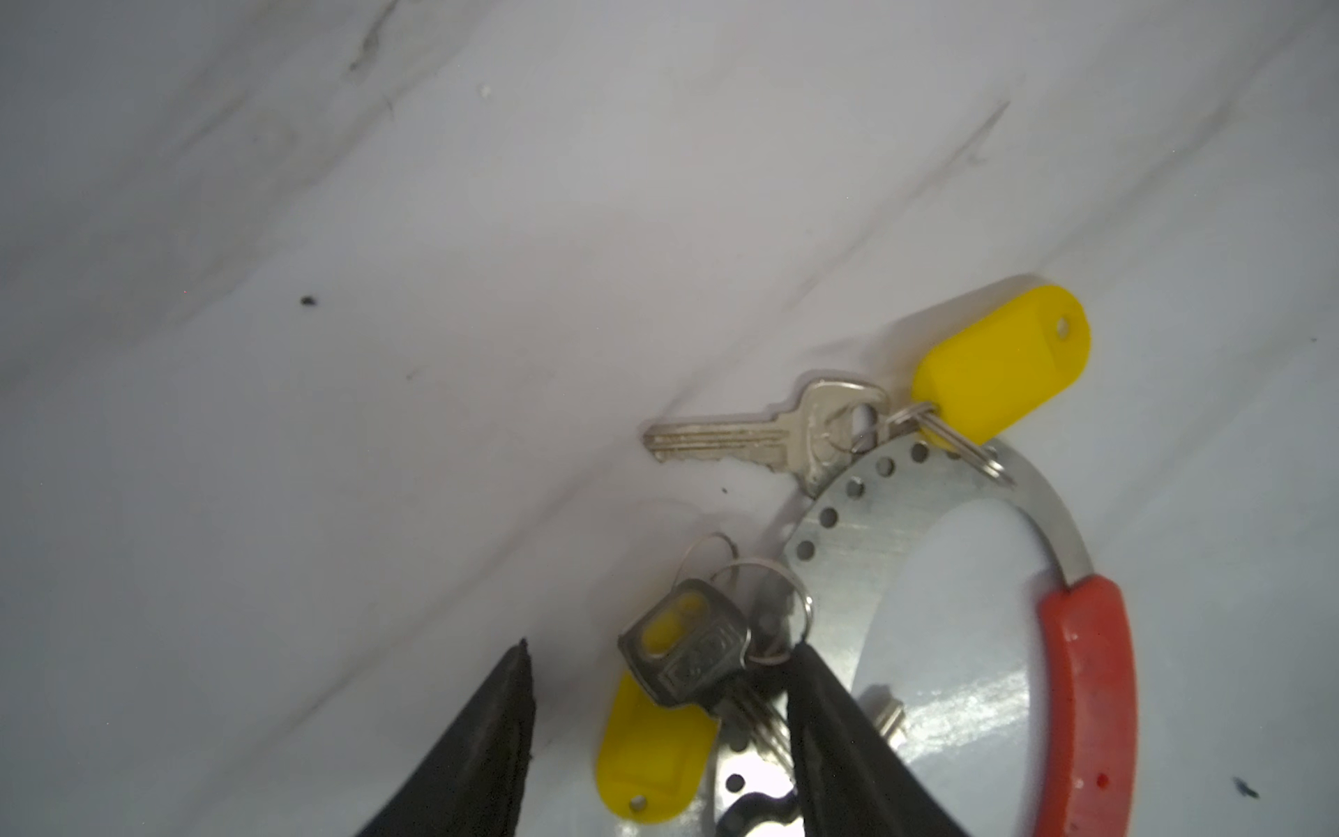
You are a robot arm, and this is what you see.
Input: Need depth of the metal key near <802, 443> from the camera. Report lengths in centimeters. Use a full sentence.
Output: The distance between the lens and the metal key near <802, 443> is 10.3 cm.
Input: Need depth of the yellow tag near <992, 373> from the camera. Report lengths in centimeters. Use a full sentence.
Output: The distance between the lens and the yellow tag near <992, 373> is 10.2 cm.
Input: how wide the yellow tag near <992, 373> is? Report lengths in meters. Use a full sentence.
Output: The breadth of the yellow tag near <992, 373> is about 0.023 m.
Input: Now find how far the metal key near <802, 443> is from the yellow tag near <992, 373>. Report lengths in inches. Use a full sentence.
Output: From the yellow tag near <992, 373> to the metal key near <802, 443> it is 1.7 in.
